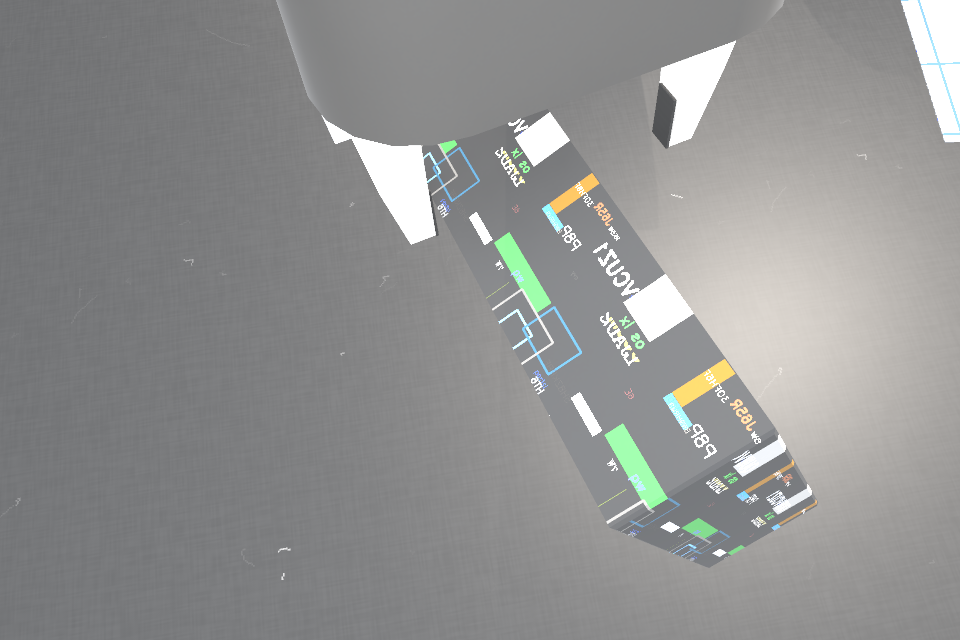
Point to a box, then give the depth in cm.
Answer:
[613,347], 16.4 cm

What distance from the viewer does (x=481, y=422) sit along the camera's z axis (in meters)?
0.39

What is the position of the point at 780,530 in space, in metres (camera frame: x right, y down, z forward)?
(0.141, 0.099, 0.369)

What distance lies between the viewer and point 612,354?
164mm

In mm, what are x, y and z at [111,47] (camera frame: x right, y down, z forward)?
(-223, -165, 478)

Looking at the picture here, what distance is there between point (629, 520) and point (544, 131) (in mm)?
95

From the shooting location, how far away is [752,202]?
0.43 m

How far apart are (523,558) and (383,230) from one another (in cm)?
18.7

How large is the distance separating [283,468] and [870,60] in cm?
40.9

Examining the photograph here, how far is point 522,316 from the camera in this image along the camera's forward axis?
177mm

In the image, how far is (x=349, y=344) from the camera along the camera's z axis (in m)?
0.41

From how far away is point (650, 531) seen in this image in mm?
164

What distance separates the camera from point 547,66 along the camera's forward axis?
151mm

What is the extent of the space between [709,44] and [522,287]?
65 mm

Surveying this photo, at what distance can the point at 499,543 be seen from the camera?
36.8 cm

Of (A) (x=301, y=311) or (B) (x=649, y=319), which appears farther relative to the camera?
(A) (x=301, y=311)

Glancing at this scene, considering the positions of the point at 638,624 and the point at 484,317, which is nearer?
the point at 638,624

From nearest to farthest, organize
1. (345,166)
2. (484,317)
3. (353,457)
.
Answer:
(353,457), (484,317), (345,166)
